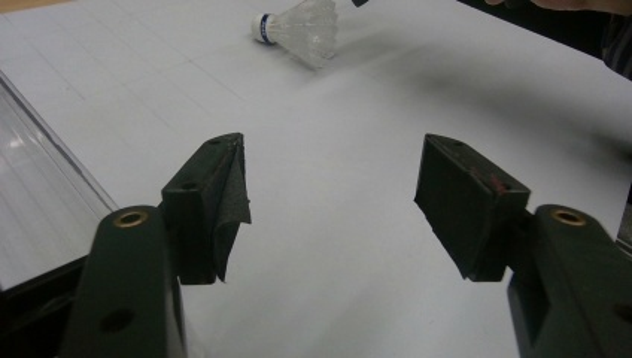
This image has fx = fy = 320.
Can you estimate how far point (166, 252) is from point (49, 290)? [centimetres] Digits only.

2.3

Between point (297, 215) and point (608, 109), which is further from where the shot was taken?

point (608, 109)

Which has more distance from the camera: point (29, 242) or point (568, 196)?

point (568, 196)

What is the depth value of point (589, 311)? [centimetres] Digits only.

5.1

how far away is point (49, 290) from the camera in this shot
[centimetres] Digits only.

6.2

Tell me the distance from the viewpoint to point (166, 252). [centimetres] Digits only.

6.3

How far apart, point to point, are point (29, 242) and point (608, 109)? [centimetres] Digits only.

47.6

